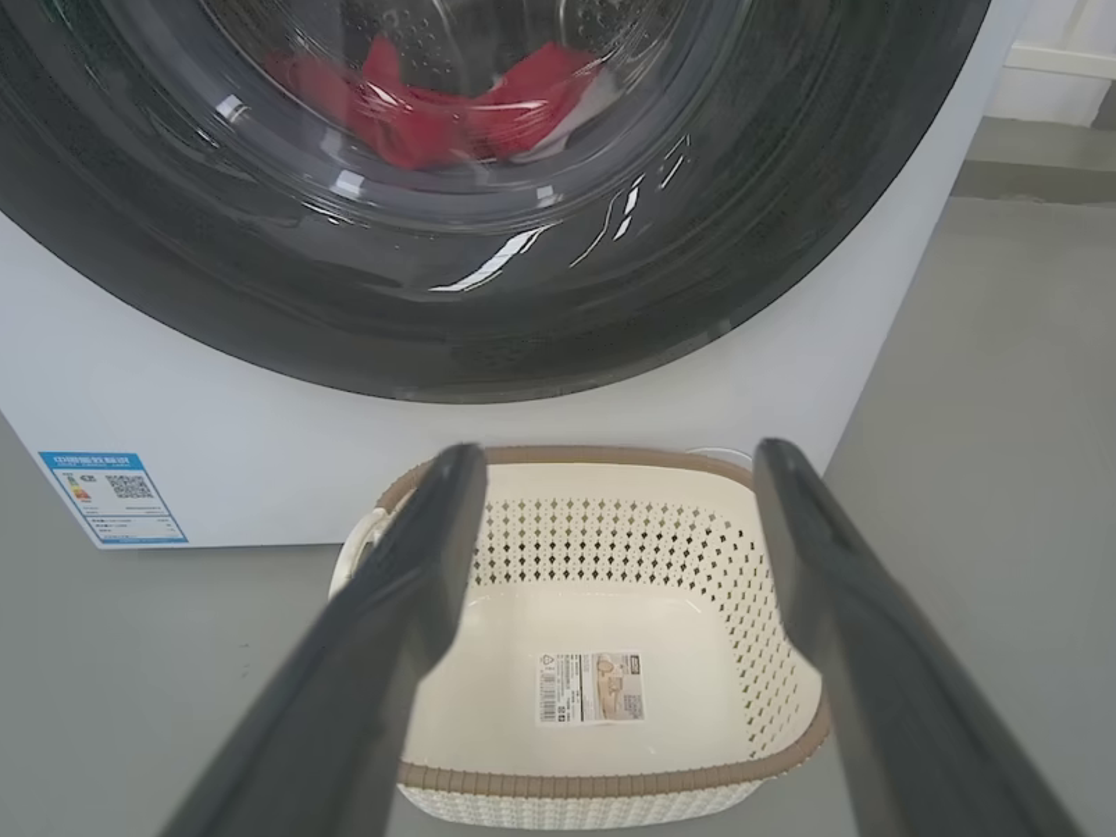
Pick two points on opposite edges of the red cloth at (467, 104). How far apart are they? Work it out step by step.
True size: about 15.8 cm
Edge pixels: (300, 98), (570, 109)
Size in the image = sqrt((570 - 300)^2 + (109 - 98)^2) = 270 px
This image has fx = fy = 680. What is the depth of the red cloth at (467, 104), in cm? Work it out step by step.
Distance = focal length * true size / size in the image = 680 * 15.8 / 270 = 39.8 cm
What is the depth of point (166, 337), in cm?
39.7
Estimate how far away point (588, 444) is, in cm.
49.8
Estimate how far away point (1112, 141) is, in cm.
128.0
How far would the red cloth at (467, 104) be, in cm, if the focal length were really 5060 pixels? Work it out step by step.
Distance = focal length * true size / size in the image = 5060 * 15.8 / 270 = 296.1 cm
